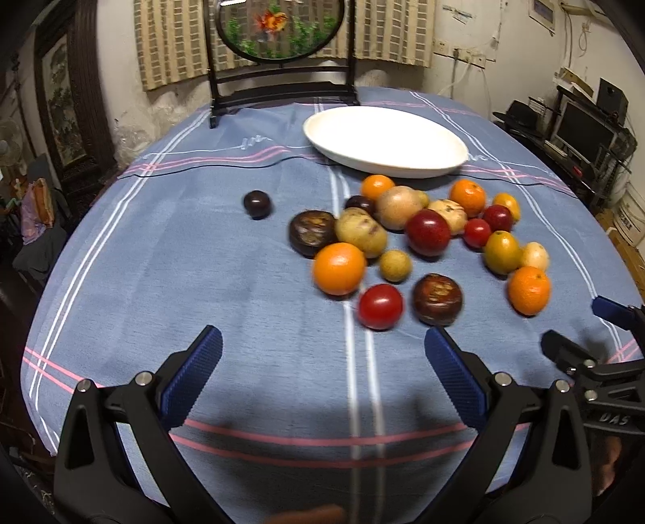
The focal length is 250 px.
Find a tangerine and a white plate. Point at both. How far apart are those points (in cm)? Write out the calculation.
Tangerine: at (339, 264), depth: about 16.6 cm
White plate: at (381, 140), depth: about 36.7 cm
Difference in the image plane: about 21.2 cm
Depth difference = 36.7 - 16.6 = 20.1 cm
Distance = sqrt(difference in the image plane^2 + depth difference^2) = sqrt(21.2^2 + 20.1^2) = 29.2 cm
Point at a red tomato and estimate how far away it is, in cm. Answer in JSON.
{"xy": [381, 302], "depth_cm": 15.3}
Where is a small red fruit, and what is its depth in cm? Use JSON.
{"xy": [498, 215], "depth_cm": 20.8}
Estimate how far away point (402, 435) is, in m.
0.106
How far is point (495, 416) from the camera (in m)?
0.045
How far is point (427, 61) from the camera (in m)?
0.791
